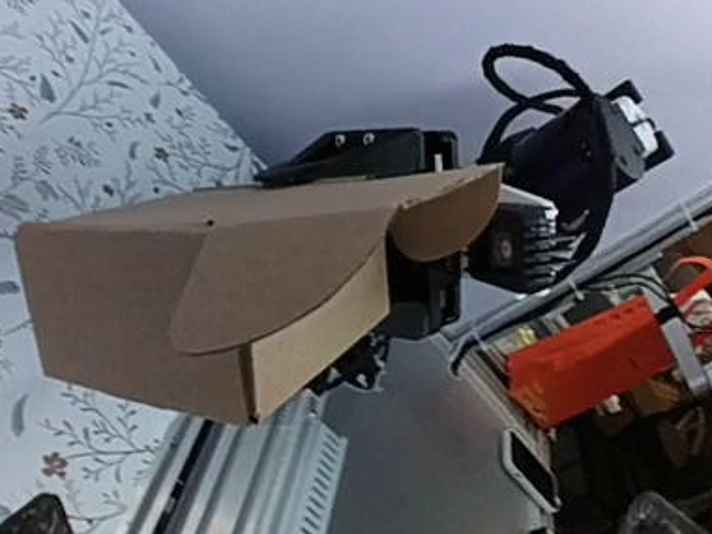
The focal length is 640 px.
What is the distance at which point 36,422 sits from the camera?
0.366m

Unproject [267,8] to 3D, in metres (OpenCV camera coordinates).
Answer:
(-0.105, -0.305, 0.707)

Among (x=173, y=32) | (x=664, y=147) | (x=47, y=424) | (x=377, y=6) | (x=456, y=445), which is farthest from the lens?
(x=456, y=445)

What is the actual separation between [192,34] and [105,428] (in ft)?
1.700

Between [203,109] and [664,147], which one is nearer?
[664,147]

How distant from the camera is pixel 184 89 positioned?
0.698m

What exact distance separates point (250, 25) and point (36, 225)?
0.575 metres

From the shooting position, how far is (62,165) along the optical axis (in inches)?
19.17

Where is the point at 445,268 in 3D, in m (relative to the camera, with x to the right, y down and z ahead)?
(0.045, 0.001, 0.319)

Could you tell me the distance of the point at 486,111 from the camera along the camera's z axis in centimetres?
73.1

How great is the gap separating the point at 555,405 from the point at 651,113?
539mm

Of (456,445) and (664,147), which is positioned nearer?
(664,147)

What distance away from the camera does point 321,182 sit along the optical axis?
0.282 m

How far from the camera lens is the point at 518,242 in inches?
10.20

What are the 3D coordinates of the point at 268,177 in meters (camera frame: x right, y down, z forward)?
(-0.038, -0.039, 0.276)

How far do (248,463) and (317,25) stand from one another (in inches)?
19.39

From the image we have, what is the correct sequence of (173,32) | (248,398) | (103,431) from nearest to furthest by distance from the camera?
(248,398) → (103,431) → (173,32)

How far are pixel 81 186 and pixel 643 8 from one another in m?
0.618

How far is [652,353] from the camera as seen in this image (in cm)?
93.8

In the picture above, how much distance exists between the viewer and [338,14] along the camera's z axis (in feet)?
2.295

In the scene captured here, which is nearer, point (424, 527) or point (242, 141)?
point (424, 527)

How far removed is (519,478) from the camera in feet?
2.879

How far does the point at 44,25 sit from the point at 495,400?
0.800 meters
